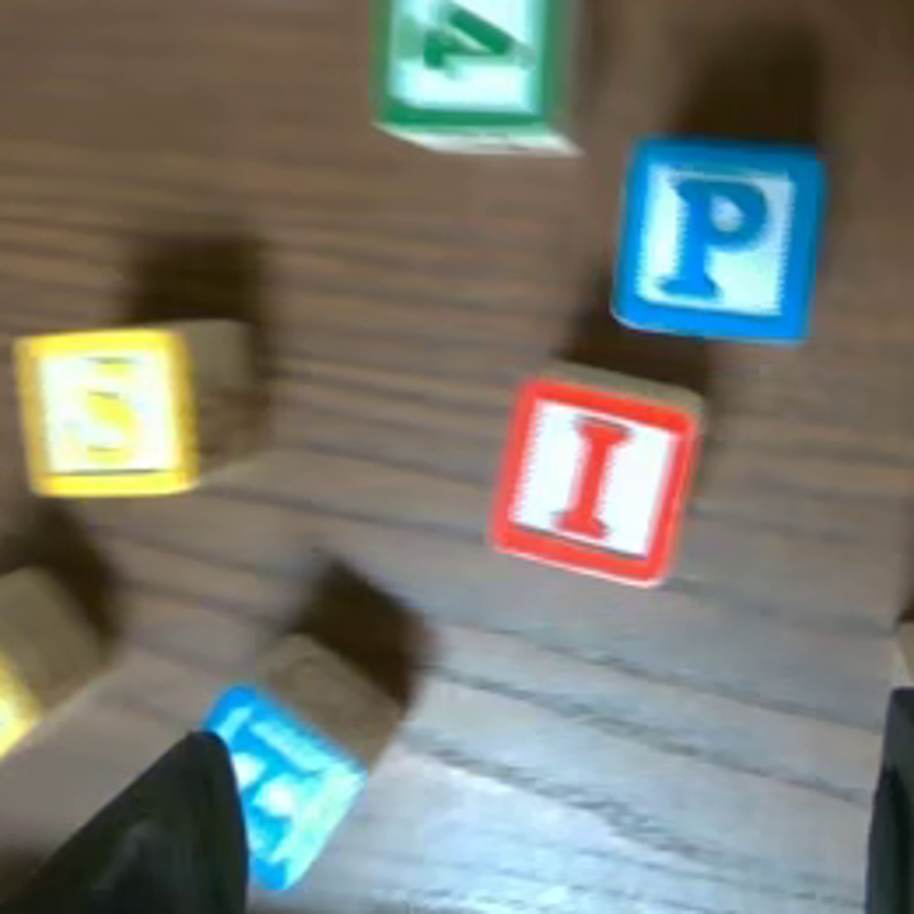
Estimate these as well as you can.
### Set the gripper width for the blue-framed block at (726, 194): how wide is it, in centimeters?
Roughly 3.2 centimeters.

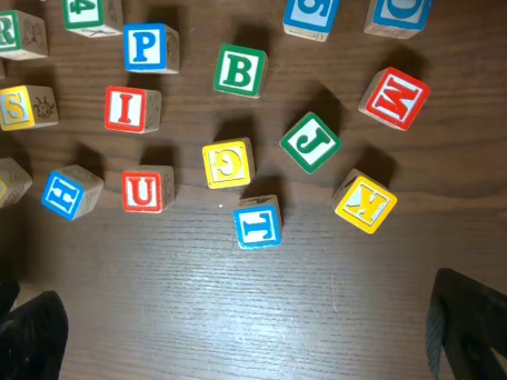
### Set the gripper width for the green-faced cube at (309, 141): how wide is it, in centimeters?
Roughly 3.0 centimeters.

